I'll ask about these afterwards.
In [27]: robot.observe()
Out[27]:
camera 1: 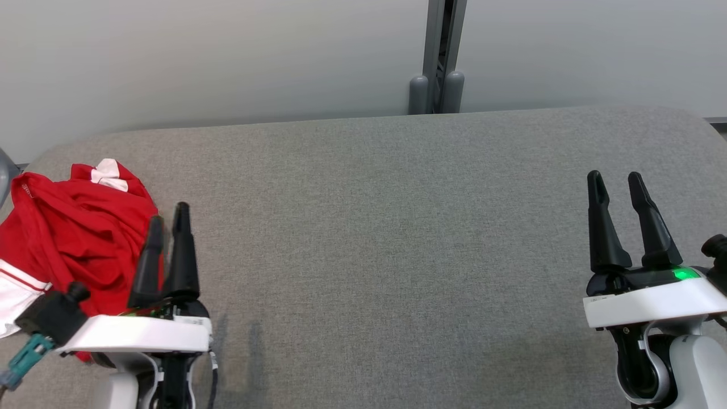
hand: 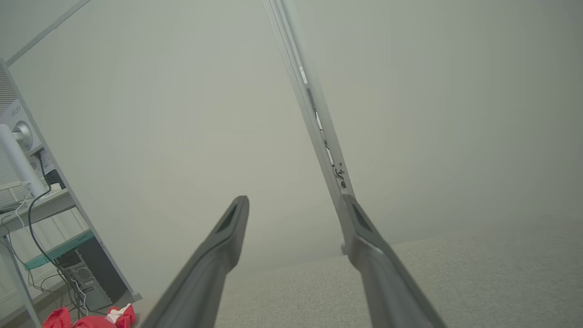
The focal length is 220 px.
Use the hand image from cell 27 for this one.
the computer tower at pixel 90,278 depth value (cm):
115.5
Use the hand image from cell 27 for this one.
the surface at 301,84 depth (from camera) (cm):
60.4
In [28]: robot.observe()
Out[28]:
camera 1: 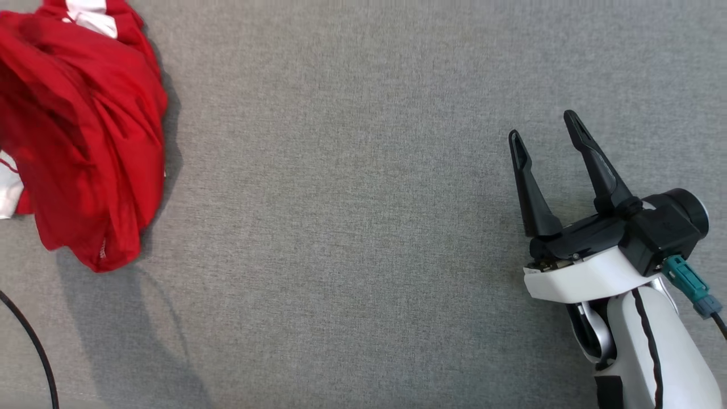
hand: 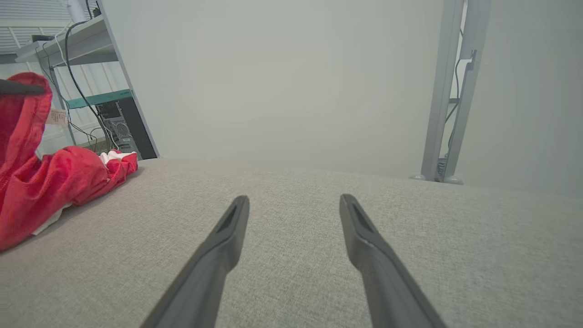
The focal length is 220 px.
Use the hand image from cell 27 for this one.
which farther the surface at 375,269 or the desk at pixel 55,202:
desk at pixel 55,202
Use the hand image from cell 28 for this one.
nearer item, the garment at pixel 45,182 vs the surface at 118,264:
surface at 118,264
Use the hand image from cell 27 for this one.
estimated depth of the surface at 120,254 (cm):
86.4
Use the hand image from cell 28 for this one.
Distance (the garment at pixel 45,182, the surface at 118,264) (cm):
16.7
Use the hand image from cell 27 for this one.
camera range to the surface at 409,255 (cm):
39.2
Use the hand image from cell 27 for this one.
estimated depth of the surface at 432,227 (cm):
64.5
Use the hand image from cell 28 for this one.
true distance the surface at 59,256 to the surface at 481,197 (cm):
41.8
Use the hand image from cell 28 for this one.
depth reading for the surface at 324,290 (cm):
13.6
